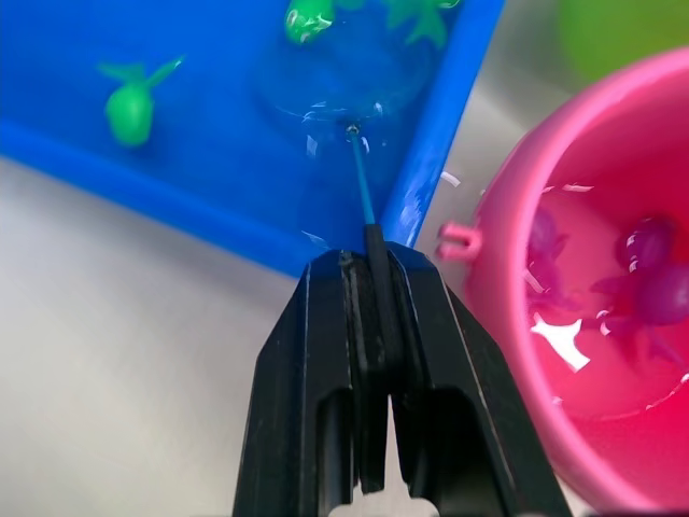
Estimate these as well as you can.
Between the spot at (x=206, y=74) and the spot at (x=640, y=86), the one more in the foreground is the spot at (x=640, y=86).
The spot at (x=385, y=379) has a depth from the camera of 62 millimeters.
The photo places the spot at (x=167, y=67) at a depth of 186 millimeters.
The camera is separated from the spot at (x=319, y=116) by 177 millimeters.
From the lens, the spot at (x=305, y=206) is about 174 millimeters away.
The distance between the camera and the spot at (x=141, y=79) comes out to 185 millimeters.
